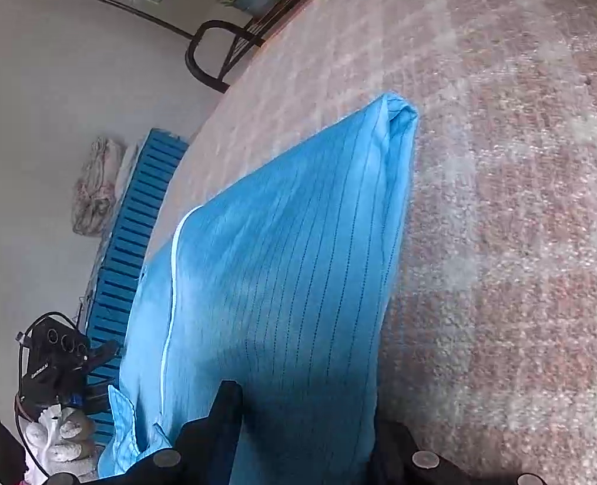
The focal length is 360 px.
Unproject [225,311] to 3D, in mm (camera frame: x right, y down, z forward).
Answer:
(-29, 27, 141)

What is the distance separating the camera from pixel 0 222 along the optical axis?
1.976m

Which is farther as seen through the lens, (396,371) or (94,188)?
(94,188)

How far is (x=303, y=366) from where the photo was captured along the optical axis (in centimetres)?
10.4

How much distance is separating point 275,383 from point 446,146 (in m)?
0.103

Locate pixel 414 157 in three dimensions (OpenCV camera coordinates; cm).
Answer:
(4.4, -3.4, 13.1)

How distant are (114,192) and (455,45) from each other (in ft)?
7.455

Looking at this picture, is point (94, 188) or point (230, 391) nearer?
point (230, 391)

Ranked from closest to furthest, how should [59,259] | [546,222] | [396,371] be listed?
1. [546,222]
2. [396,371]
3. [59,259]

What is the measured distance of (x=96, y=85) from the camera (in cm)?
167.9

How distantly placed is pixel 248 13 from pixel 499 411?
3.507 feet

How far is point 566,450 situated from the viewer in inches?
2.23

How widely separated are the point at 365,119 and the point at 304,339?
8.2 centimetres

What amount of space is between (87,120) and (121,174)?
1.460 ft

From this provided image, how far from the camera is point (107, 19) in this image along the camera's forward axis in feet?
4.197

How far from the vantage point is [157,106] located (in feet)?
6.102

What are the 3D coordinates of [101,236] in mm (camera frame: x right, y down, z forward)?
(-1404, -85, 2329)

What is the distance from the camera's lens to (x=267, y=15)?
850 mm

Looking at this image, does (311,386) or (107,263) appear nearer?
(311,386)

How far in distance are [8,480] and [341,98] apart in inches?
79.85

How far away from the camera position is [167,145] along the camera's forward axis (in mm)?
2024

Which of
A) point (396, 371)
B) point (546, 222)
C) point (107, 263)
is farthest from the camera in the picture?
point (107, 263)

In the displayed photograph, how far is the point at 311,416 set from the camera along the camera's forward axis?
0.316 ft
